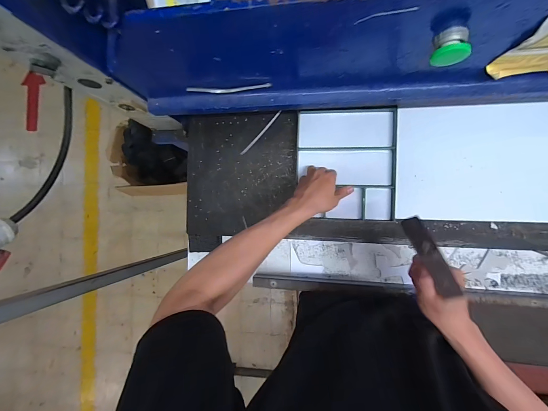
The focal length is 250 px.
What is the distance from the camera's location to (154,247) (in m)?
1.712

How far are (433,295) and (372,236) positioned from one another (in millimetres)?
238

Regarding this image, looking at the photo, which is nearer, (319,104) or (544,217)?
(319,104)

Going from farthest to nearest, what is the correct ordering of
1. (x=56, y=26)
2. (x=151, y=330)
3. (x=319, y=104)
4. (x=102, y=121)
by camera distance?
(x=102, y=121) → (x=319, y=104) → (x=56, y=26) → (x=151, y=330)

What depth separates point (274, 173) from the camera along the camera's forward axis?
0.585 metres

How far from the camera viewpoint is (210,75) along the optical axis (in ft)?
1.308

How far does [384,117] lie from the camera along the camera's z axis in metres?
0.533

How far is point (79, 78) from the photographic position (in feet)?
1.370

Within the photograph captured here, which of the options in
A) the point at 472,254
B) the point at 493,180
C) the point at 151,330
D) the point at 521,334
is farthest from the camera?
the point at 493,180

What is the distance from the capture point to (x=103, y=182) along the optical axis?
1.827 m

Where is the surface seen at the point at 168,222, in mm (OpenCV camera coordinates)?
(-691, 113, 1648)

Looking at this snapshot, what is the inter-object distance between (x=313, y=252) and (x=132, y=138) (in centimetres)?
128.9

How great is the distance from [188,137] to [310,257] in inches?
16.59

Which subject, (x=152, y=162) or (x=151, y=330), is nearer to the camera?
(x=151, y=330)

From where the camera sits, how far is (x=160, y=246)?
1.702 metres

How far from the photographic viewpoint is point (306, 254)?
0.592m

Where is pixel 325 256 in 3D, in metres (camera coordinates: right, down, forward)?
(0.120, 0.118, 0.585)

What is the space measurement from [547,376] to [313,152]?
1.758m

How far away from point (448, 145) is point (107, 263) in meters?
2.432

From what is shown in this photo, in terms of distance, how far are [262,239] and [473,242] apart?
17.68 inches

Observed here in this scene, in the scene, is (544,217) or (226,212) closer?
(226,212)

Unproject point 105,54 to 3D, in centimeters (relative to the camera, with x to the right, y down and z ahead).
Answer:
(-26.5, -23.7, 39.4)

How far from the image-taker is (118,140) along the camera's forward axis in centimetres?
142.2
